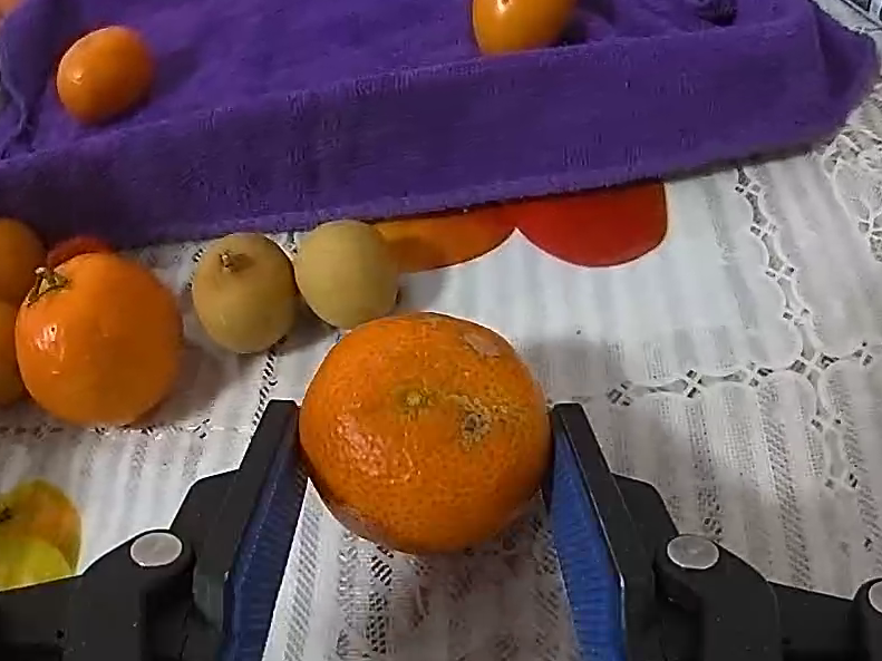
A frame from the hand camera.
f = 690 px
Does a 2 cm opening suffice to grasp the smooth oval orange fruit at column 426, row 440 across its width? no
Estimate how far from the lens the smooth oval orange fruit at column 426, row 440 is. 3.8 in
